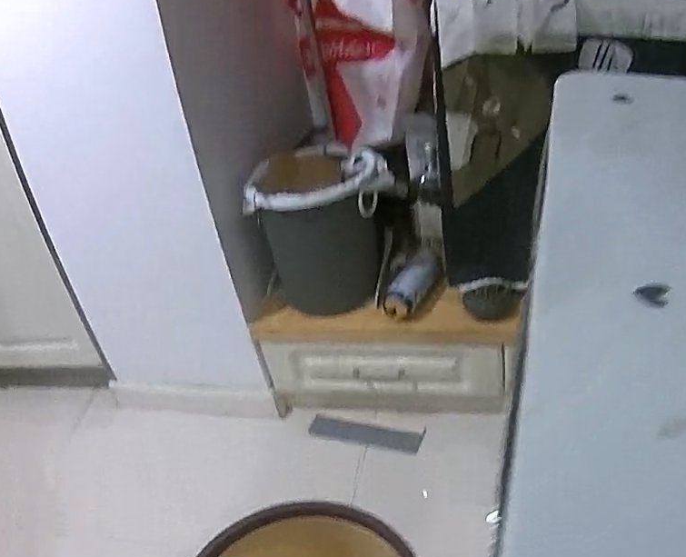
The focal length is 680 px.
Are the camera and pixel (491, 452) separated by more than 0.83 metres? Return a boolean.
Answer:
true
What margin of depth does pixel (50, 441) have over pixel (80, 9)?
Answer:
Relative to the camera, pixel (50, 441) is deeper than pixel (80, 9) by 0.6 metres.
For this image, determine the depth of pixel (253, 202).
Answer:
The z-distance from the camera to pixel (253, 202) is 1.2 metres.
